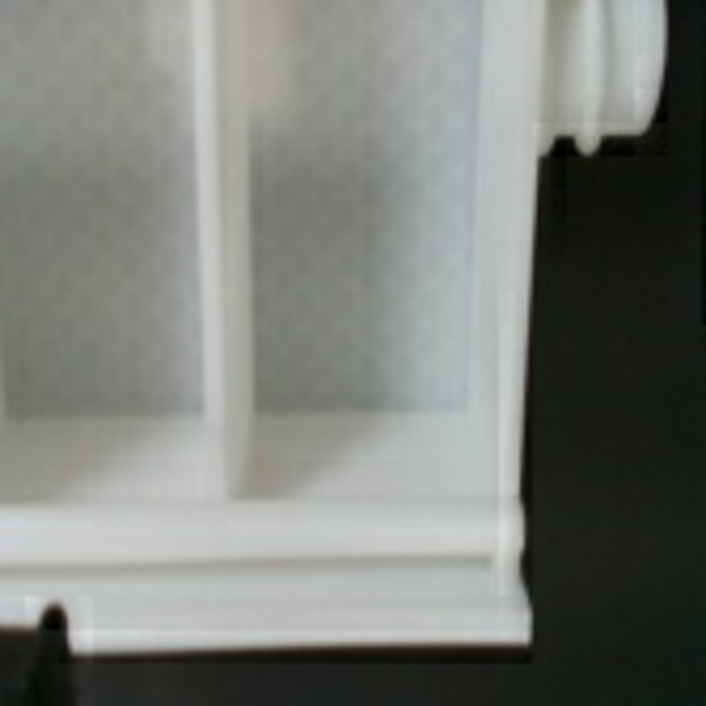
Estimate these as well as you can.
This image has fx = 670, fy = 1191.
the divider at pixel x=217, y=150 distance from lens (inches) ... 5.1
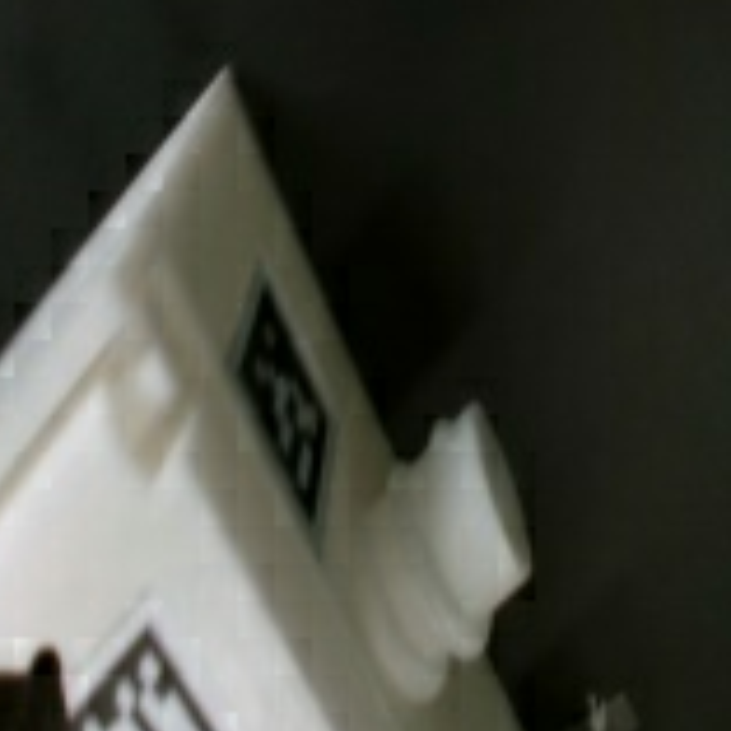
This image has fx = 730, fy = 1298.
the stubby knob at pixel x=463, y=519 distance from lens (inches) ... 4.9
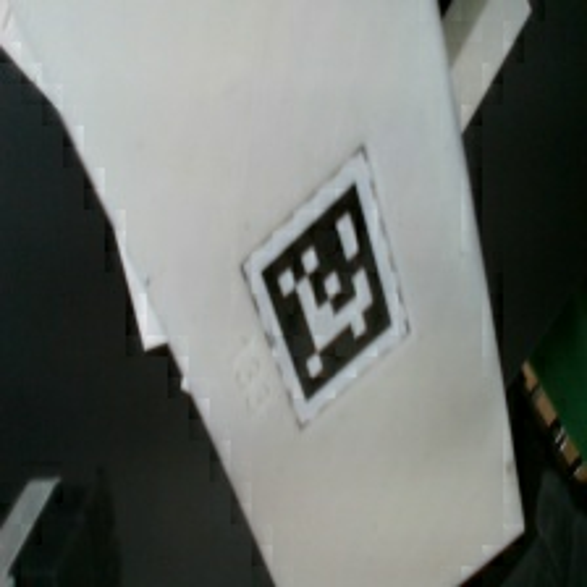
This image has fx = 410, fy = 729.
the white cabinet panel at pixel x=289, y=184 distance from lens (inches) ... 2.9
